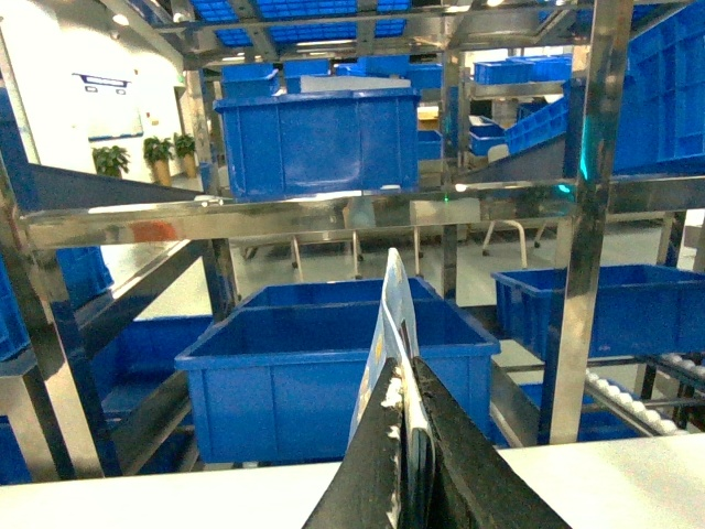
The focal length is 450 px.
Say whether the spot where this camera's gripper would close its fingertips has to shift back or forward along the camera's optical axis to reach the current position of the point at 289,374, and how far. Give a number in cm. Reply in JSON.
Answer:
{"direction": "forward", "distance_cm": 54.2}

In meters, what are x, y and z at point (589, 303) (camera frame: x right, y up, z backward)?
(0.271, -0.035, -0.526)

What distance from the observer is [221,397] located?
0.648m

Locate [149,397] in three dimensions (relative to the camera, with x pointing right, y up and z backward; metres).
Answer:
(-0.406, -0.236, -0.840)

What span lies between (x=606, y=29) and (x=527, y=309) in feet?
2.490

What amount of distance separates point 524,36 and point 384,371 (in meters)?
1.210

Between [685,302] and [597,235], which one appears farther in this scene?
[685,302]

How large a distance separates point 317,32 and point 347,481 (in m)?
1.072

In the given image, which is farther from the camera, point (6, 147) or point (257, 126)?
point (257, 126)

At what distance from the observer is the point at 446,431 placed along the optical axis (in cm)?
7.5

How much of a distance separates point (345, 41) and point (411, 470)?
110.3 cm

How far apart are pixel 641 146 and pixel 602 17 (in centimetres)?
19.7

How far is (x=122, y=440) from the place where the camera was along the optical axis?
2.409 ft

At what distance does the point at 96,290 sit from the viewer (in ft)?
2.710

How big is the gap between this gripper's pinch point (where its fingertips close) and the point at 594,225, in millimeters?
469

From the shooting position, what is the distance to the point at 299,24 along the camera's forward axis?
2.934ft

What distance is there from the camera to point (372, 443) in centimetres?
7.2

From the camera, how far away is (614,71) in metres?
0.438

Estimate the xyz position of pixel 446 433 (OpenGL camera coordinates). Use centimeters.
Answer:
(1.4, -2.7, -7.4)

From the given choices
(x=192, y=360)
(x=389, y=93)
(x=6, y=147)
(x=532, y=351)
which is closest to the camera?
(x=6, y=147)

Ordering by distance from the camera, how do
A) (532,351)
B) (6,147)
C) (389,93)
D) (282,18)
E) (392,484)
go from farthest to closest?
(532,351) > (282,18) > (389,93) > (6,147) > (392,484)

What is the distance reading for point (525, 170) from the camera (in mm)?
690

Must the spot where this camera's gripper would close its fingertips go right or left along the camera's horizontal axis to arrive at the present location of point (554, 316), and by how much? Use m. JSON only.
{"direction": "right", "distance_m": 0.233}

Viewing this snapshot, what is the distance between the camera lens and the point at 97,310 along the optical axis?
73.4 cm

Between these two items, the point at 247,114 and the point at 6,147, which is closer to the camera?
the point at 6,147

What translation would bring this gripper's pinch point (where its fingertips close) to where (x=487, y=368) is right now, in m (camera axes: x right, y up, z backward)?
(0.175, -0.117, -0.551)

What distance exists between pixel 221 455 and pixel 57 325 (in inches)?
11.61
